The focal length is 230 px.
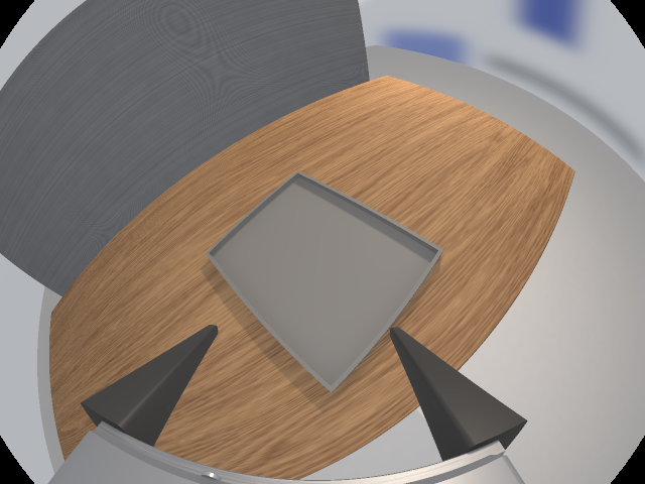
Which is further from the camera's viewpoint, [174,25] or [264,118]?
[264,118]

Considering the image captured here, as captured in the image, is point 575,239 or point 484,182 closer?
point 484,182

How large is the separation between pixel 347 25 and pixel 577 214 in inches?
82.37

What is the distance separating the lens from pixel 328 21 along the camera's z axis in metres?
0.482

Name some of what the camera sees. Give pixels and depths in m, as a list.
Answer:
- tray [323, 273]: 0.283 m

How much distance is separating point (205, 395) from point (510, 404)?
1.289 metres

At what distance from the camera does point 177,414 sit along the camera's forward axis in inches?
8.21

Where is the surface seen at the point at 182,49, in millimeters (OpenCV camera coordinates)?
(-335, -461, 354)

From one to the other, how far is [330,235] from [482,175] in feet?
0.918

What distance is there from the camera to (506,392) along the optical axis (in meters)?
0.710

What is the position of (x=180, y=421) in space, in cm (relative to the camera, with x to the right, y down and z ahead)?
(-18.6, 23.7, 20.3)

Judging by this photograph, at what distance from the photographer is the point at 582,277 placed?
2.740ft

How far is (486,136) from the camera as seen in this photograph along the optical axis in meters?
0.375

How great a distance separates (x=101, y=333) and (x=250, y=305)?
38.2 cm

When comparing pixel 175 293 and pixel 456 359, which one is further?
pixel 175 293

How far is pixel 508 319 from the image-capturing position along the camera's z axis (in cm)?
90.2

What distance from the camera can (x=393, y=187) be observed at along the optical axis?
1.120 ft

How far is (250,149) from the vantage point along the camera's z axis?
0.488 metres
